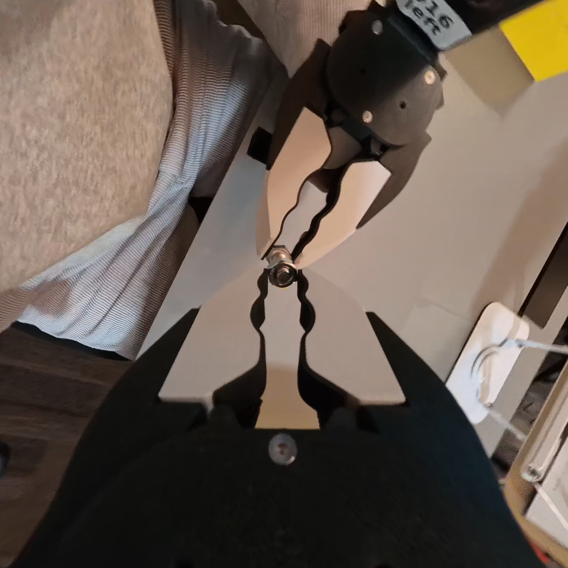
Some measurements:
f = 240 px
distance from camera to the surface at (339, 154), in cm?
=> 17.0cm
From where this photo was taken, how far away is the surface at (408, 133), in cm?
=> 14.6cm
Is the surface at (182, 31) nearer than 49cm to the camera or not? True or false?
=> true
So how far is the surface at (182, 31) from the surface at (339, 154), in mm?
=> 253mm
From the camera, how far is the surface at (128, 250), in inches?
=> 11.2in
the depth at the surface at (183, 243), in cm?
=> 33.4cm
